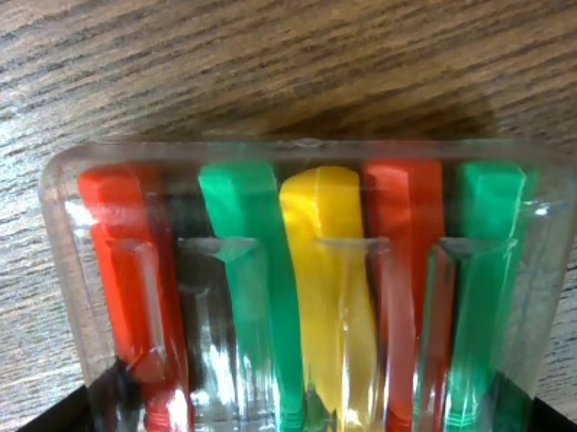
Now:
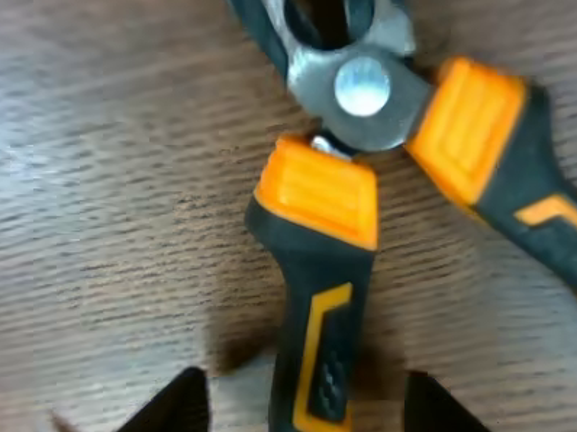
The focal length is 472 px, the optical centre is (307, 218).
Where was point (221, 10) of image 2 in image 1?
out of view
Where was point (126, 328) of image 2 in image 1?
out of view
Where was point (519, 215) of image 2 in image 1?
out of view
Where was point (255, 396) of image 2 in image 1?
out of view
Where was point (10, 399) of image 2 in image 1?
out of view
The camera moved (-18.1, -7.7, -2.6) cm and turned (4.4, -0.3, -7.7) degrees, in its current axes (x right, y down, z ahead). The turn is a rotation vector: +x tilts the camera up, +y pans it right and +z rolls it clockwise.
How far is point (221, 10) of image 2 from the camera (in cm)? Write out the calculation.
In image 1: out of view, so can't triangulate
Depth by eye ≈ 8.1 cm
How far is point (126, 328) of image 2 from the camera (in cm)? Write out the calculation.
In image 1: out of view, so can't triangulate
Depth by eye ≈ 10.0 cm
